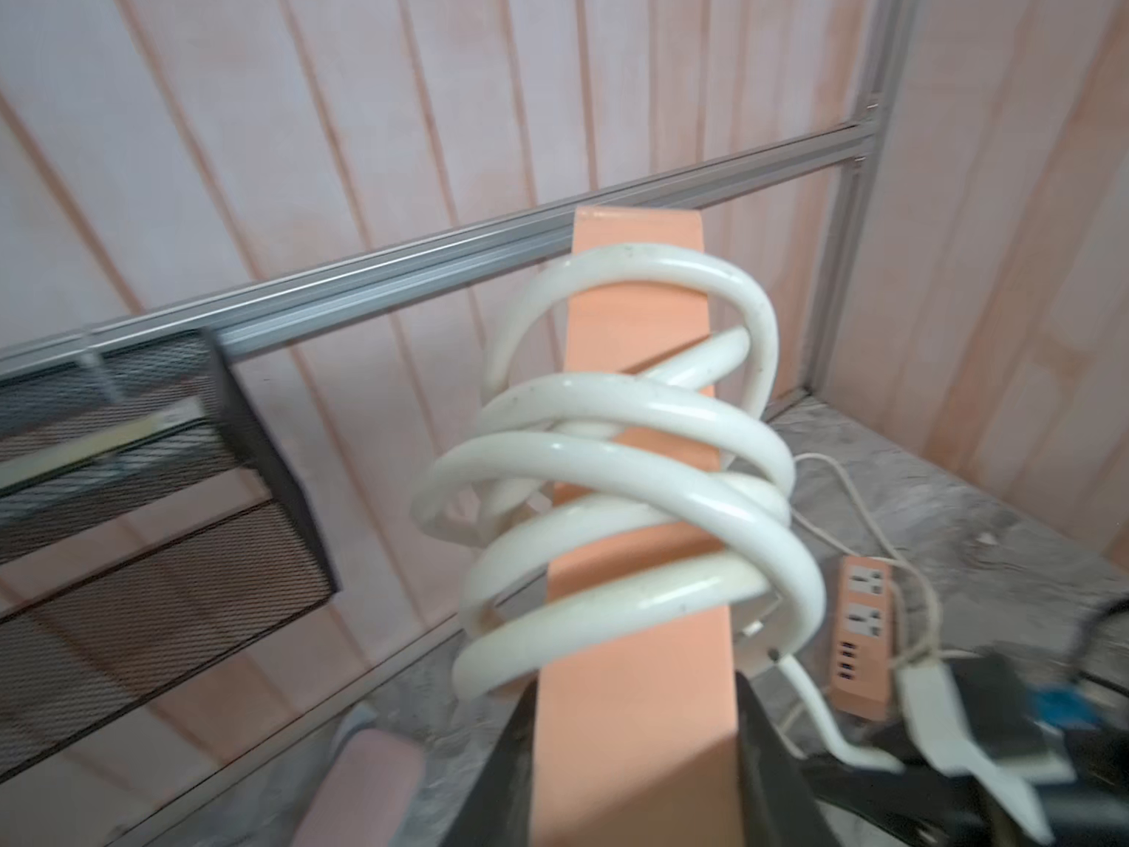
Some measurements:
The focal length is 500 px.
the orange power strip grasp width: 5.4 cm
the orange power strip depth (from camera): 46.2 cm
